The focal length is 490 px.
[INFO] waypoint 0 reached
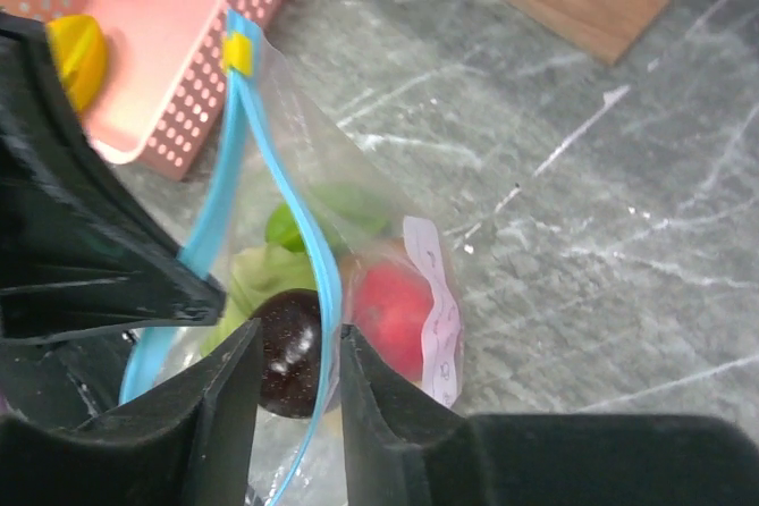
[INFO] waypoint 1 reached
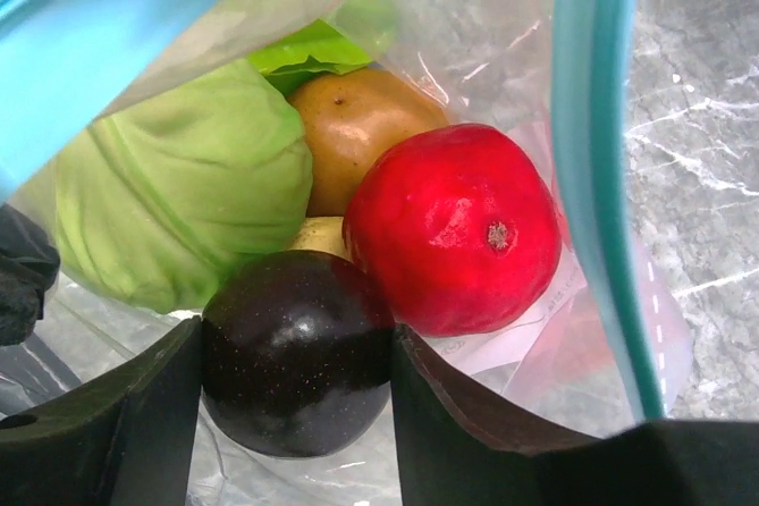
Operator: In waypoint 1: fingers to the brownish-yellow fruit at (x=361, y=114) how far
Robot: Around 9.3 cm, I'd say.
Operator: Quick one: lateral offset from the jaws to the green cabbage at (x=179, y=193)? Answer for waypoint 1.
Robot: 3.5 cm left.
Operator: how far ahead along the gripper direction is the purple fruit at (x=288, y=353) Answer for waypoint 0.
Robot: I'd say 3.5 cm.
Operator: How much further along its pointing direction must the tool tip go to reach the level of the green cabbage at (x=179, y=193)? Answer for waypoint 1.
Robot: That'd be 2.8 cm.
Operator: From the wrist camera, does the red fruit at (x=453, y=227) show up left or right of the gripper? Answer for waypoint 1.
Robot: Confirmed: right.
